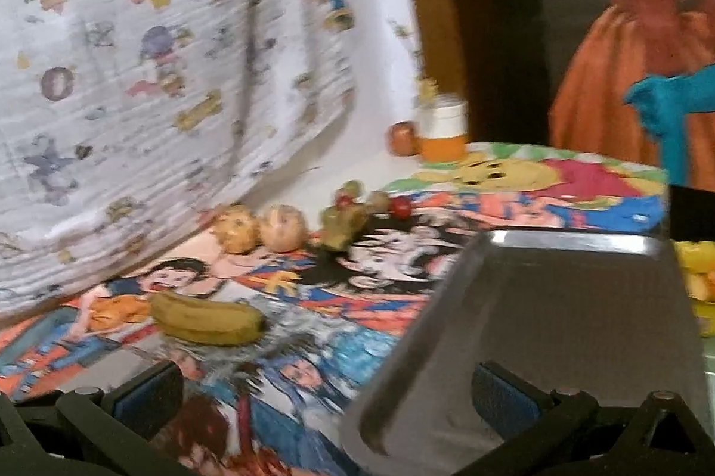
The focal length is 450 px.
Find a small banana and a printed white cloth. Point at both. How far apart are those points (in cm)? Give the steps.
Small banana: at (201, 321), depth ≈ 33.3 cm
Printed white cloth: at (91, 42), depth ≈ 36.4 cm
Difference in the image plane ≈ 29.9 cm
Depth difference = 36.4 - 33.3 = 3.1 cm
Straight-line distance = √(difference in the image plane² + depth difference²) = √(29.9² + 3.1²) = 30.1 cm
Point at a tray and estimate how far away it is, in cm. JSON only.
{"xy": [582, 310], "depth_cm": 29.1}
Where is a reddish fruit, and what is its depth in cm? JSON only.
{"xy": [403, 208], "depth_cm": 49.9}
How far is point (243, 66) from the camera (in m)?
0.513
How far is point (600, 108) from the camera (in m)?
0.722
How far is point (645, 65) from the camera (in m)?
0.616
